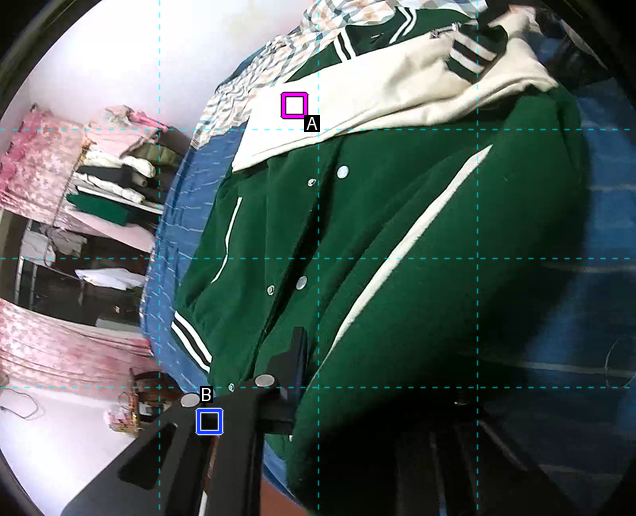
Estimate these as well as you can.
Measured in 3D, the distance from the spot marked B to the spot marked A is 17.6in.
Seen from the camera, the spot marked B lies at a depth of 2.4in.
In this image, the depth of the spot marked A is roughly 14.1in.
